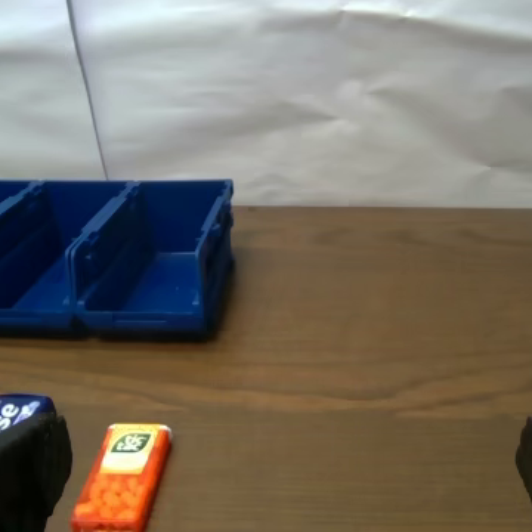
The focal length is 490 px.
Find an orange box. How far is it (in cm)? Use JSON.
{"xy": [116, 501], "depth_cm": 24.8}
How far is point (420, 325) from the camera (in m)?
0.398
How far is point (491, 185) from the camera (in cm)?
58.0
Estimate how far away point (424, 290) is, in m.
0.444
